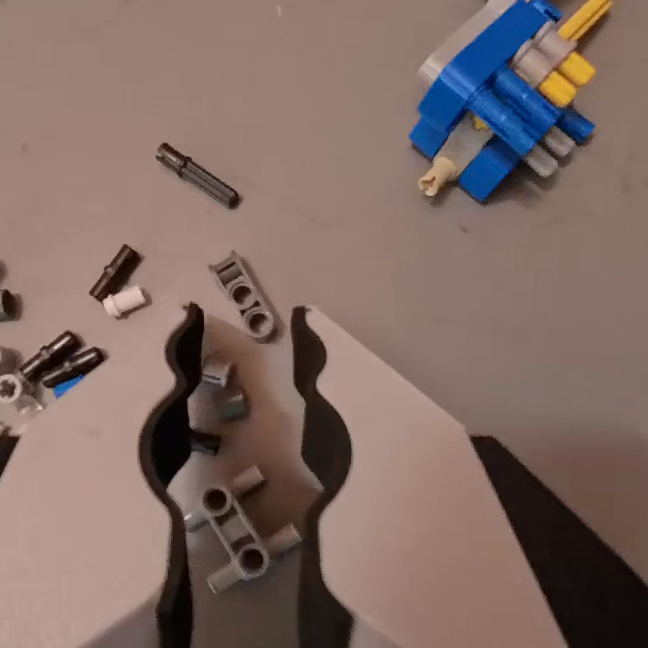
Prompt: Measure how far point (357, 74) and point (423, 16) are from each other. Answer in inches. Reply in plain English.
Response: They're about 0.9 inches apart.

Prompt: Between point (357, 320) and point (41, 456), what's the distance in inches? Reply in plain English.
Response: Best guess: 3.6 inches.

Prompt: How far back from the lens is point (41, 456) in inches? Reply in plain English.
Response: Roughly 3.4 inches from the viewpoint.

